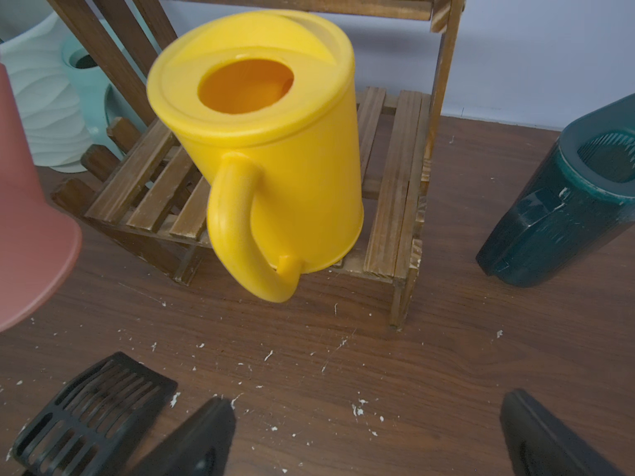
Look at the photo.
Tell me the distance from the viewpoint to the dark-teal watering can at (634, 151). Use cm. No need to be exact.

23

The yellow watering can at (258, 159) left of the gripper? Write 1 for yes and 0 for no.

1

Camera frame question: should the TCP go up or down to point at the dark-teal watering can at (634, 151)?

up

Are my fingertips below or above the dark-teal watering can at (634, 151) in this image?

below

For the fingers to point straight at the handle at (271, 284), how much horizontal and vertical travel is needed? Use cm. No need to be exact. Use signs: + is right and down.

[-5, -1]

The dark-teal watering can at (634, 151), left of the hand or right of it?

right

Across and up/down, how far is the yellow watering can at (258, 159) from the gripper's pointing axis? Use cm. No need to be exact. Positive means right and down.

[-4, -7]

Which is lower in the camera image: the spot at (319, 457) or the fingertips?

the spot at (319, 457)

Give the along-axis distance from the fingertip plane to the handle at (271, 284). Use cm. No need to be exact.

6

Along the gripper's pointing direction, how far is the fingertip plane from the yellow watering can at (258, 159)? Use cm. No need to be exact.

6

